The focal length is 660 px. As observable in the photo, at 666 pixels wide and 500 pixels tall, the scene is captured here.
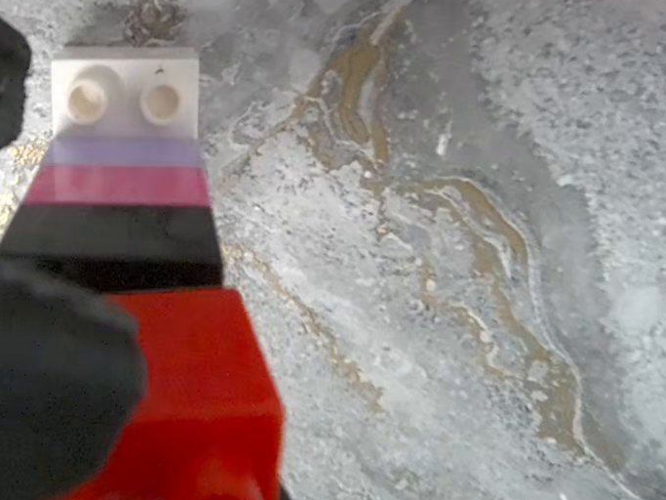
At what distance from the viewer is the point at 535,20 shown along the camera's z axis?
0.551 ft

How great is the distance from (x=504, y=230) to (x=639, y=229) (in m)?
0.03

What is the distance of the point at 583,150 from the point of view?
0.18 meters

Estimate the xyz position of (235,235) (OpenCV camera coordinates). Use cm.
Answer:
(-2.5, -0.3, 16.8)

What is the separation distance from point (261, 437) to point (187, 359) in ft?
0.04

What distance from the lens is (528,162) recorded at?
181 millimetres

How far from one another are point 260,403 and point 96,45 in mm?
100

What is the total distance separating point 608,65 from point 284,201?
0.08 m

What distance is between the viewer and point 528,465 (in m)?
0.21

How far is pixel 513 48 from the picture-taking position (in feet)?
0.56

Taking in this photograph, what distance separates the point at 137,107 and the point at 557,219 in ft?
0.36

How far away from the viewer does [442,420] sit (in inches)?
7.98

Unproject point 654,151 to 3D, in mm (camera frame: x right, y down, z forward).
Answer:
(73, -24, 188)

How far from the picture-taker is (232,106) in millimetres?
156

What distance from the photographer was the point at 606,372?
209mm

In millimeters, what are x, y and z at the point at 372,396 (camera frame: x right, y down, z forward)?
(7, 35, 195)

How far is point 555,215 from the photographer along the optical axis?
0.617ft

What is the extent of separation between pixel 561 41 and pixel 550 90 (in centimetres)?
1.1
